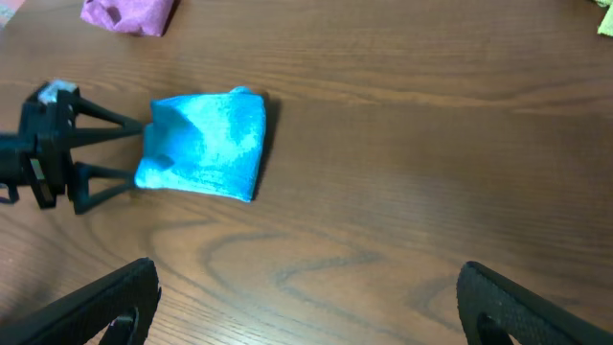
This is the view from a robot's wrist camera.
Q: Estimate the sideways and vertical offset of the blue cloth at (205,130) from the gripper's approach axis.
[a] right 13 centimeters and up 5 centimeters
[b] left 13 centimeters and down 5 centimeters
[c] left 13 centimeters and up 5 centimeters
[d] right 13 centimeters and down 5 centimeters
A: b
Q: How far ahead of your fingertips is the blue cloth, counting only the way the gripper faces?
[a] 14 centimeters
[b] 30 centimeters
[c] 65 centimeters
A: b
